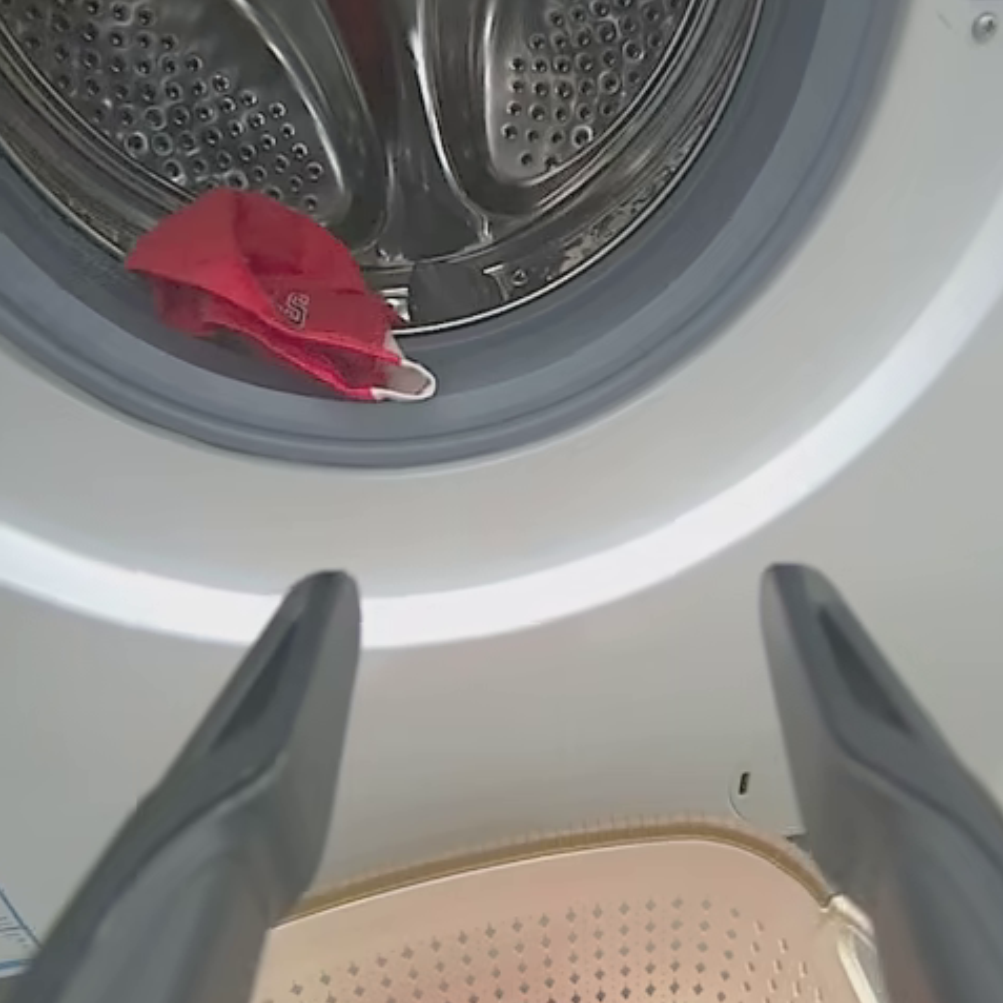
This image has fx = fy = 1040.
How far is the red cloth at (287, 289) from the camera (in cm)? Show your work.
True size ~ 9.3 cm
Edges: (147, 234), (390, 329)
Size in pixels = sqrt((390 - 147)**2 + (329 - 234)**2) = 261 px
Depth = focal length * true size / size in pixels = 1040 * 9.3 / 261 = 37.1 cm
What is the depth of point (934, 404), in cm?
36.8
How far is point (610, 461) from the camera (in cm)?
38.1
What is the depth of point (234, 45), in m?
0.606
